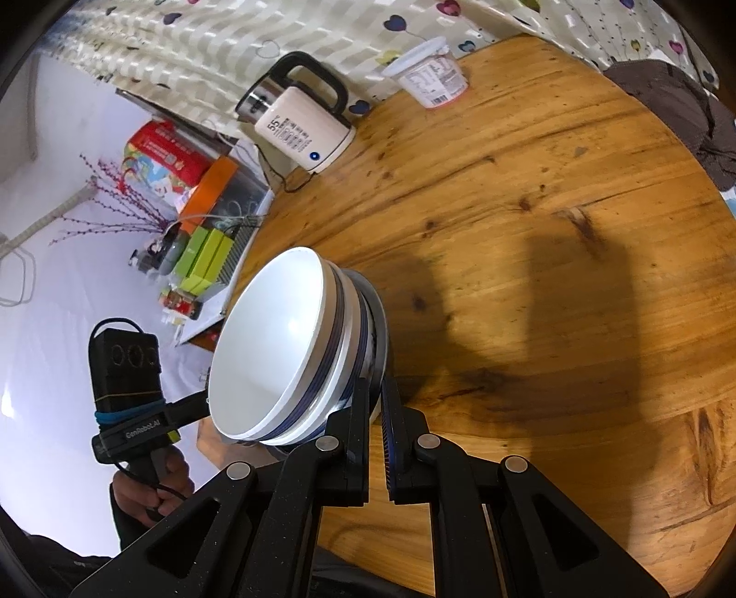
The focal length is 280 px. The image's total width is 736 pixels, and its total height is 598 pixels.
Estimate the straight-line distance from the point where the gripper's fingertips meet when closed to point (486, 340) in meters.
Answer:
0.085

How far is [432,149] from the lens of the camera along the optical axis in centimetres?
29.5

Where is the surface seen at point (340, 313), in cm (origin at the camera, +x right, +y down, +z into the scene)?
(-1.2, 0.0, 12.4)

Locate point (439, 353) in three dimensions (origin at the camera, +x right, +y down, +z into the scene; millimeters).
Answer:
(49, 28, 187)

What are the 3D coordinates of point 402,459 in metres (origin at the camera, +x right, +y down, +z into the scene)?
(0.010, 0.040, 0.070)

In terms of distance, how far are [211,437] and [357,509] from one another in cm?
36.6

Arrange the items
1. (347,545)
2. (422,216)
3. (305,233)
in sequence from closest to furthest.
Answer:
(347,545) < (422,216) < (305,233)

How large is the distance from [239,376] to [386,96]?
648 millimetres

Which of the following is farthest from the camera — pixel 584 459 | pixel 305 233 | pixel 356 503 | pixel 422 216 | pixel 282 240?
pixel 282 240

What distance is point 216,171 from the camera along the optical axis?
0.707 meters

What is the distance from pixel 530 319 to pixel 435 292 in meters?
0.079

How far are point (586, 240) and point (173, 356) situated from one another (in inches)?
56.72

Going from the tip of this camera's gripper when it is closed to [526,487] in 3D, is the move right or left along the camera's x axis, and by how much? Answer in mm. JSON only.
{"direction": "right", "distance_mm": 37}

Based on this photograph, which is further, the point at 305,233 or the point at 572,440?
the point at 305,233

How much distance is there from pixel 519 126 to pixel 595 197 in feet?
0.429

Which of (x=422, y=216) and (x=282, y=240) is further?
(x=282, y=240)

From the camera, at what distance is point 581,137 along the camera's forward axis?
155 millimetres

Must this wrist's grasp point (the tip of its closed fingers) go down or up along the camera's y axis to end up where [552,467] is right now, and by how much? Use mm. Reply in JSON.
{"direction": "down", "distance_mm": 43}

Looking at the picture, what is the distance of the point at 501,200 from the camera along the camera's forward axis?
0.651ft

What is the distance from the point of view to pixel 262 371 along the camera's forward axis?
0.178 m

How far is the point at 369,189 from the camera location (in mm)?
355

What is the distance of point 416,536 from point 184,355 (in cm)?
134.9

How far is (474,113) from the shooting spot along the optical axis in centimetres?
27.0

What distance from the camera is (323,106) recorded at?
45.7cm

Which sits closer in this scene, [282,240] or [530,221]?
[530,221]

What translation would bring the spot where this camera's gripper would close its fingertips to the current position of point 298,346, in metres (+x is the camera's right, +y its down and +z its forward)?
(-0.046, -0.014, 0.053)

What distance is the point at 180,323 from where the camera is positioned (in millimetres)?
1075
